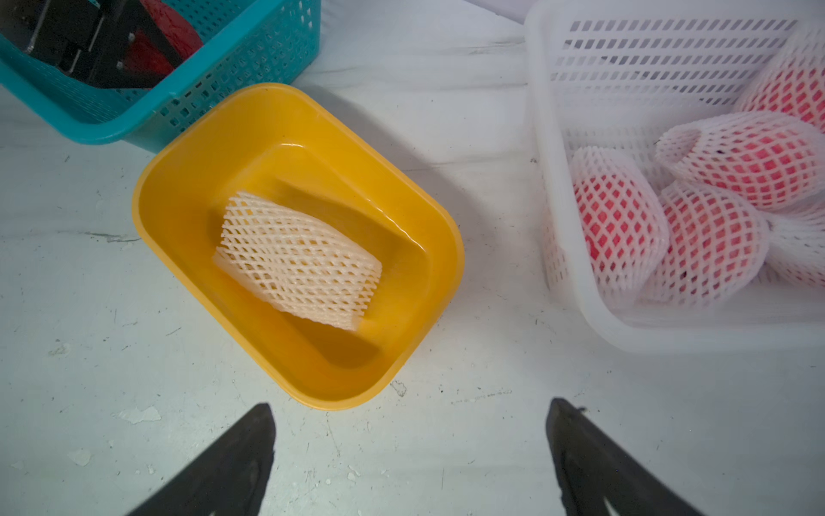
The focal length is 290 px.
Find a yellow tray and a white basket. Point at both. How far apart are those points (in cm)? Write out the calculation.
Yellow tray: at (267, 145), depth: about 29.4 cm
White basket: at (637, 67), depth: about 28.1 cm
Offset in the image plane: about 37.3 cm
Depth offset = 29.4 - 28.1 = 1.3 cm
Total distance = sqrt(offset in the image plane^2 + depth offset^2) = sqrt(37.3^2 + 1.3^2) = 37.3 cm
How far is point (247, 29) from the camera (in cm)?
21.6
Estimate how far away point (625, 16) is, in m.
0.246
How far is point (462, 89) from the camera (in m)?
0.337
